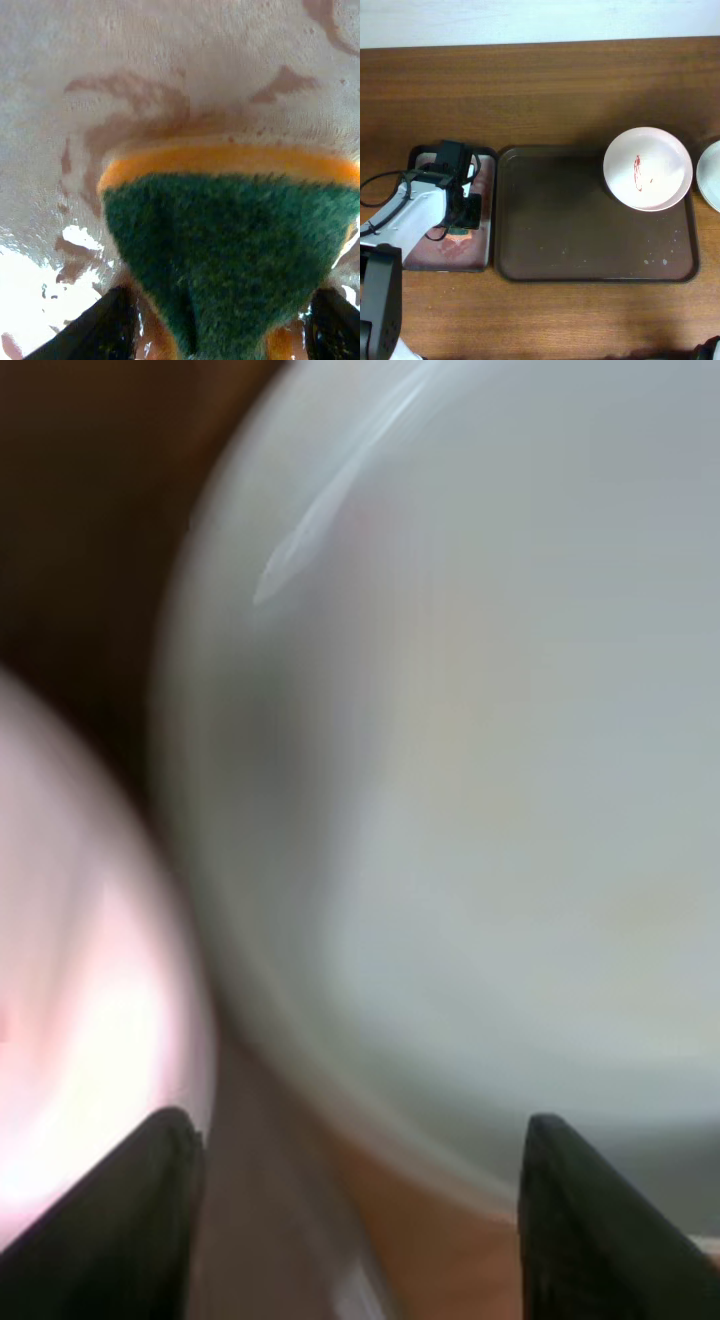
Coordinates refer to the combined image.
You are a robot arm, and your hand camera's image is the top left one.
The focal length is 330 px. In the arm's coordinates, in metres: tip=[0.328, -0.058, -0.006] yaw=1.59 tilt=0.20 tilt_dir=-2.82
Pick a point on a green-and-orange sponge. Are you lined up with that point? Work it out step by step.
Green-and-orange sponge: at (232, 230)
Where the gripper would land: (220, 295)
Gap right in the picture ≈ 0.004 m
Gap up in the picture ≈ 0.028 m
Picture right, in the arm's axes = (cos(yaw), sin(yaw)) = (cos(1.59), sin(1.59)) = (-0.019, 1.000)
Picture up, in the arm's axes = (-sin(yaw), cos(yaw)) = (-1.000, -0.019)
Move = gap right · picture right + gap up · picture up = 0.004 · (-0.019, 1.000) + 0.028 · (-1.000, -0.019) = (-0.028, 0.003) m
Goal = tip + move = (0.328, -0.058) + (-0.028, 0.003) = (0.300, -0.055) m
Distance to move = √((-0.028)² + 0.003²) = 0.028 m
Lined up (within 0.02 m)? 0.028 ≥ 0.02, so no
